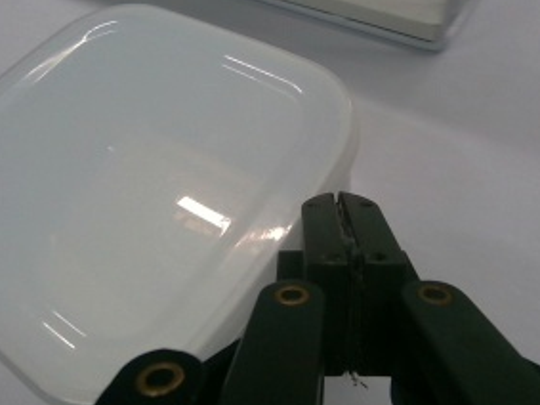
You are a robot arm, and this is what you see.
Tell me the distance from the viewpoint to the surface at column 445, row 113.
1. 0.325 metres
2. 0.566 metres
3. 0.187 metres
3.
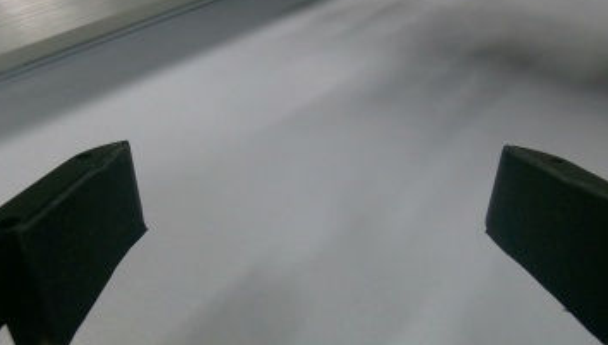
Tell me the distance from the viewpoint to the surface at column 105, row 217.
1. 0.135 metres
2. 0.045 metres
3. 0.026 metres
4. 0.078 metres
4.
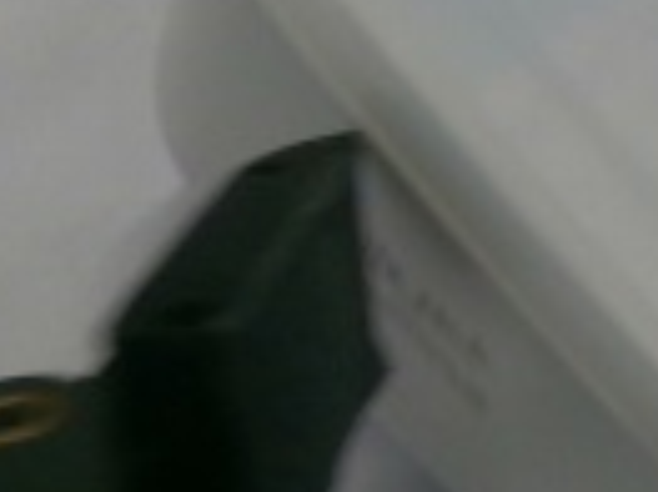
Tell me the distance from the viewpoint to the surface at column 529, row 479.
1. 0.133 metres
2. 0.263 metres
1.
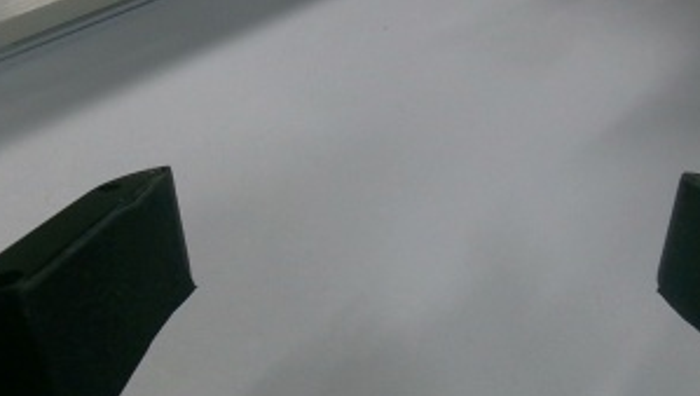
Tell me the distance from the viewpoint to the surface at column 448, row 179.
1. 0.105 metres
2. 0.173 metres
2.
